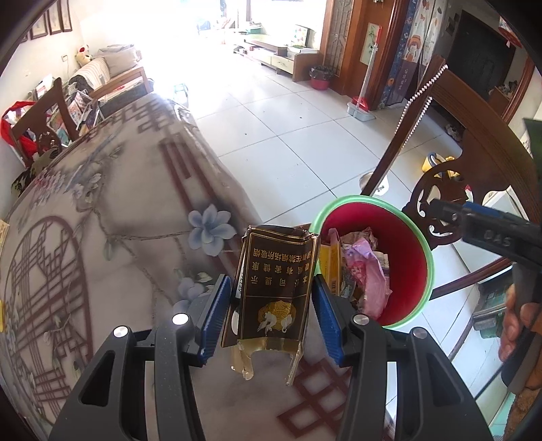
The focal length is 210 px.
Input: Camera distance of point (356, 266), in inches? Digits only.
Output: 13.7
Input: Need the closer of point (182, 82) and the flattened brown cigarette carton at (274, 288) to the camera.
Output: flattened brown cigarette carton at (274, 288)
Input: What is the distance between the camera and point (418, 103), in inches? Digits only.
Output: 11.3
Input: Compute the norm of the vector from point (255, 375) to the flattened brown cigarette carton at (274, 288). (Unit: inches) Digits only.
Output: 4.7
Input: Of point (192, 66) and point (255, 375), which one is farther from the camera?
Output: point (192, 66)
